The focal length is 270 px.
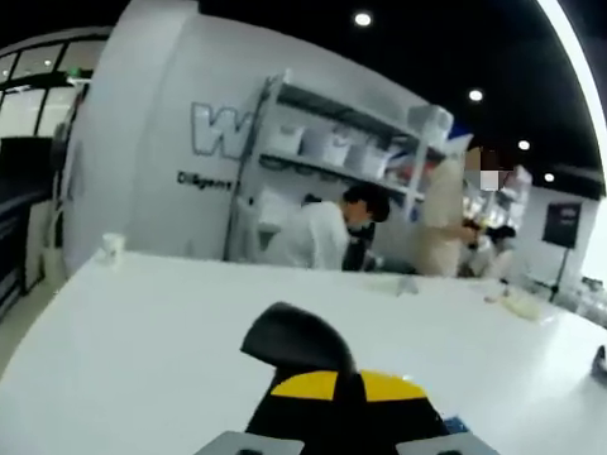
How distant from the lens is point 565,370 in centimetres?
13.9

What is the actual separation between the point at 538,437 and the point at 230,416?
9.75 inches

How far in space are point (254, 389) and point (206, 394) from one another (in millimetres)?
40

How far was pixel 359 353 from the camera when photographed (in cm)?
20.0

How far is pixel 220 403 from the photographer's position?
6.50 inches

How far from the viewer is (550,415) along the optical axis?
0.362 ft

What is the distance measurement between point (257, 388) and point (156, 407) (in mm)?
90

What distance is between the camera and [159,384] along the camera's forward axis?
174 millimetres

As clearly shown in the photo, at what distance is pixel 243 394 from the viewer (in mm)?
172

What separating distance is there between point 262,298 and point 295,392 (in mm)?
177

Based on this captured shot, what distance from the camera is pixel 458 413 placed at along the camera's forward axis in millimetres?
141

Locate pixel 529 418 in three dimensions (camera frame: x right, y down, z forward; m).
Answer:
(0.177, 0.154, 0.117)

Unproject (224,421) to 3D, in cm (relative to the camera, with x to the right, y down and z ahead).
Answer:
(-6.4, 13.6, 15.3)

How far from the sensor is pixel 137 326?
0.730ft

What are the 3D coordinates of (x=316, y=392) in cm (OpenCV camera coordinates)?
(0.3, 5.7, 8.1)

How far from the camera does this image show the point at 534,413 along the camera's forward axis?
0.390 feet
